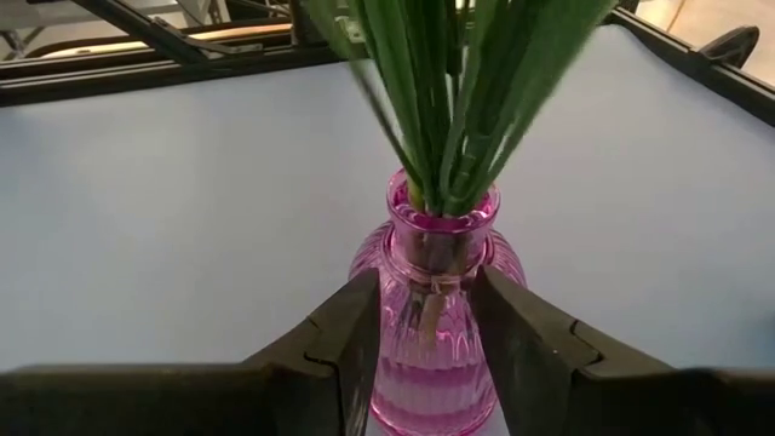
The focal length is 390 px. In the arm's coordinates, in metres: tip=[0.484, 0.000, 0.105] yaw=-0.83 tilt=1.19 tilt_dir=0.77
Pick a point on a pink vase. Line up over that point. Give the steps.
Pink vase: pixel (431, 351)
Going straight down, the gripper lands at: (430, 285)
Error right in the image: about 0.000 m
Error up in the image: about -0.005 m
Image right, in the arm's axes = (cos(yaw), sin(yaw)) = (cos(-0.83), sin(-0.83)) = (0.675, -0.738)
Image up, in the arm's axes = (-sin(yaw), cos(yaw)) = (0.738, 0.675)
Move = error right * image right + error up * image up = 0.000 * (0.675, -0.738) + (-0.005) * (0.738, 0.675) = (-0.004, -0.003) m
Target = tip + move = (0.484, 0.000) + (-0.004, -0.003) = (0.480, -0.003) m
Length of the move = sqrt((-0.004)^2 + (-0.003)^2) = 0.005 m
Lined up before moving (within 0.02 m)? 0.005 < 0.02, so yes
